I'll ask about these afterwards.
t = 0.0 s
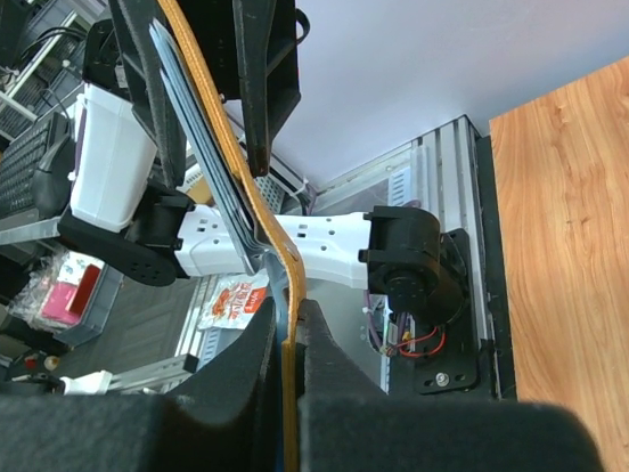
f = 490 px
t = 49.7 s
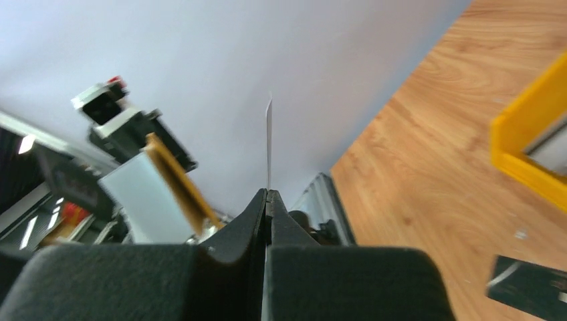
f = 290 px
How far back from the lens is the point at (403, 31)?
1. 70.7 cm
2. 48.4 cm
1
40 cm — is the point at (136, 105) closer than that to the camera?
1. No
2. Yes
1
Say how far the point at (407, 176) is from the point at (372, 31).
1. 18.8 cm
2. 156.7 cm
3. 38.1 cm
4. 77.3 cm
3
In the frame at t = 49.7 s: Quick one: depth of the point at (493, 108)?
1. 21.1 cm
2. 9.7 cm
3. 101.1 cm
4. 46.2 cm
4
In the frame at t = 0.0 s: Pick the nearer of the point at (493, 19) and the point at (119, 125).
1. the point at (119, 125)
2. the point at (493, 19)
1
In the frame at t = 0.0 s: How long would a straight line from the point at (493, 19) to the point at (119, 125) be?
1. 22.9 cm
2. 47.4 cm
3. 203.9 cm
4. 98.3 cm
2
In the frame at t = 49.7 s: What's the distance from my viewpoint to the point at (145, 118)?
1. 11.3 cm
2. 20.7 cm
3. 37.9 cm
3
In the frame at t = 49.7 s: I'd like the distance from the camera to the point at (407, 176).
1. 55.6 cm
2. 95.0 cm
1
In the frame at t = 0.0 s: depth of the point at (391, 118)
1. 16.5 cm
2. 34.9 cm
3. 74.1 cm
3
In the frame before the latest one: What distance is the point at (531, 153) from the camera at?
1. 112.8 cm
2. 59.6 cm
2
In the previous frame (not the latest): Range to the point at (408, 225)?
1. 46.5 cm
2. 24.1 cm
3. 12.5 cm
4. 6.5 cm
1
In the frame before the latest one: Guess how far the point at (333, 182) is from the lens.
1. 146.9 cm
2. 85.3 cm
2
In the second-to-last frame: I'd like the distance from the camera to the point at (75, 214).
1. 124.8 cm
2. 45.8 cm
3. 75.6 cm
2
